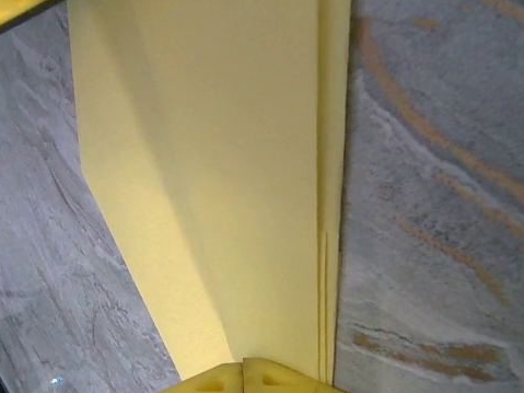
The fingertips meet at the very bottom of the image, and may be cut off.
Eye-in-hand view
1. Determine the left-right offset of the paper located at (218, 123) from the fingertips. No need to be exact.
left by 5 millimetres
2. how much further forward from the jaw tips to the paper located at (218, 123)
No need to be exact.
15 millimetres
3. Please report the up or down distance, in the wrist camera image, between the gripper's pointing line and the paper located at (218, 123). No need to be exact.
up by 53 millimetres
